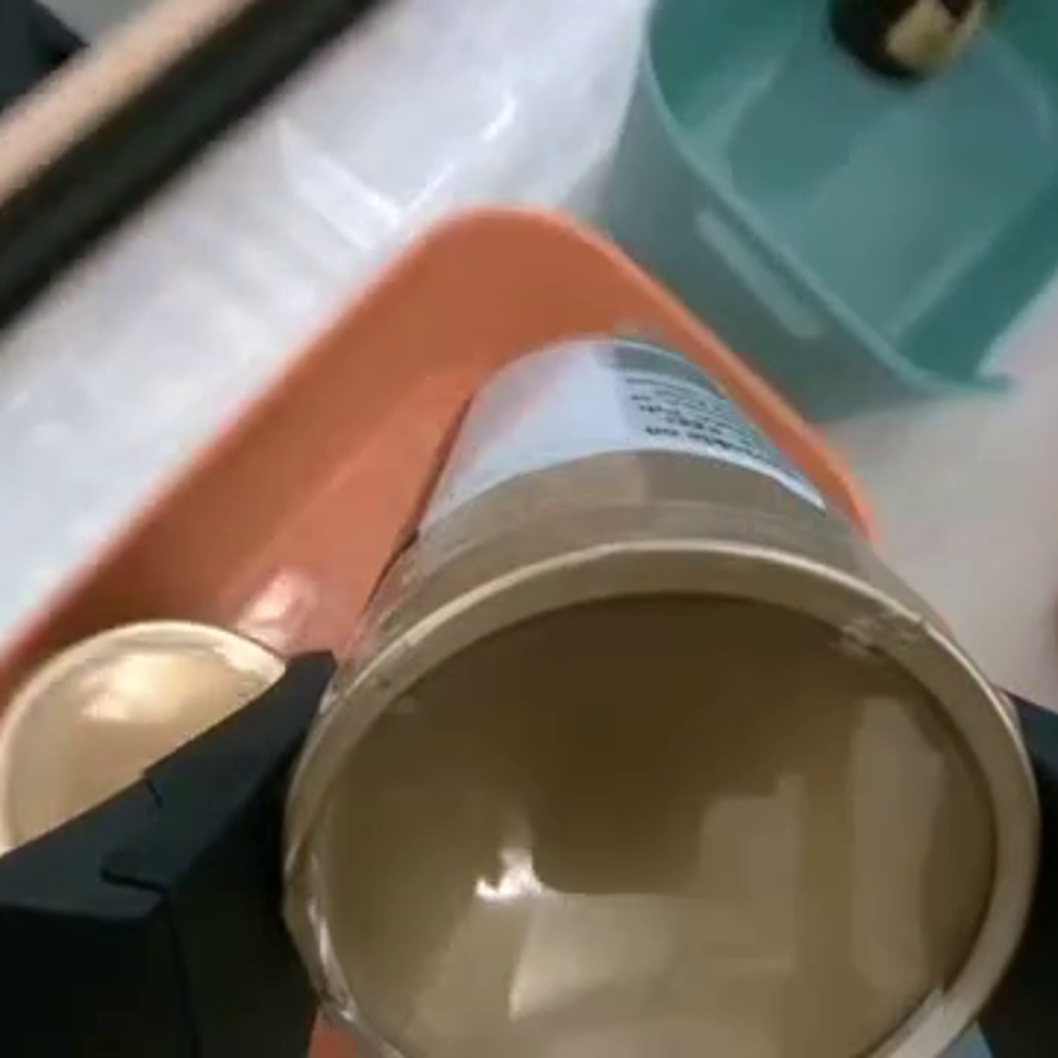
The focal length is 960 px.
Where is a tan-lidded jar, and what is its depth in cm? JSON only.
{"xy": [659, 818], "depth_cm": 7.8}
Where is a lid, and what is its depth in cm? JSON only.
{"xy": [151, 680], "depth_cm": 16.3}
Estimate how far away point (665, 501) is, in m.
0.076
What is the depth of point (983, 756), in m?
0.069
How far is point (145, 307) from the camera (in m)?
0.287
